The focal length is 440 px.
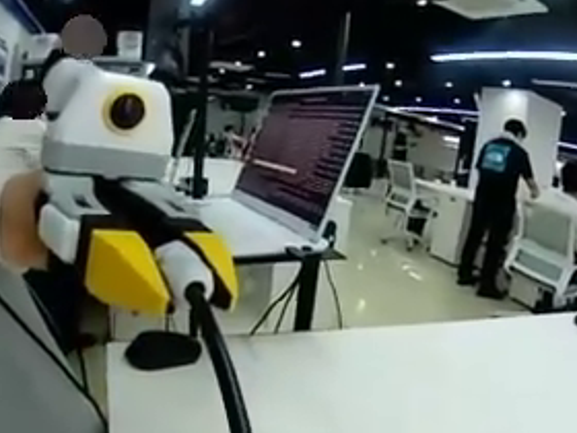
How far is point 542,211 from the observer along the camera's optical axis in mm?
2419

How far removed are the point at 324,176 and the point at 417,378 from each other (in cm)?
32.1

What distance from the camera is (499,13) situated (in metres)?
3.132

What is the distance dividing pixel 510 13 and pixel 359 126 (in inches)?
136.11

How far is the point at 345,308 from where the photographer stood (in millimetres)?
2740

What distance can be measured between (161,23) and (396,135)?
4.871 m

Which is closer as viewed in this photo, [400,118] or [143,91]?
[143,91]

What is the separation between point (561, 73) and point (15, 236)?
6020 mm

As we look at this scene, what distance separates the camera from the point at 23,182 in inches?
10.01

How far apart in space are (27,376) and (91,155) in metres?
0.207

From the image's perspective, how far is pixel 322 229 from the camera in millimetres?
612

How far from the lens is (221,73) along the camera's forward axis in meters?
5.187

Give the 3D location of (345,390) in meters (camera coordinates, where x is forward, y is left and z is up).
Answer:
(0.519, -0.074, -0.219)

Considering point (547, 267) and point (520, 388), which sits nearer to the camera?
point (520, 388)

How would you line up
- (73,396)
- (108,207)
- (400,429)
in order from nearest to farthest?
(108,207) → (73,396) → (400,429)

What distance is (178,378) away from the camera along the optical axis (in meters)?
0.501

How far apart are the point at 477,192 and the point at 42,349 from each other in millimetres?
3566

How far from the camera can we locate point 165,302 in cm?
15.6

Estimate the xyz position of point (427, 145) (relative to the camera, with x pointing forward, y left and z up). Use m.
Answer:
(5.714, -1.874, 1.034)

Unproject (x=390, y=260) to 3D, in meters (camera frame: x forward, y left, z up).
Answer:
(3.963, -0.948, -0.391)

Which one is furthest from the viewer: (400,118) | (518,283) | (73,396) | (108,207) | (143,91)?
(400,118)

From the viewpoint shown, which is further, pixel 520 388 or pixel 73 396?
pixel 520 388

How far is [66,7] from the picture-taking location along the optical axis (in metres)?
3.783
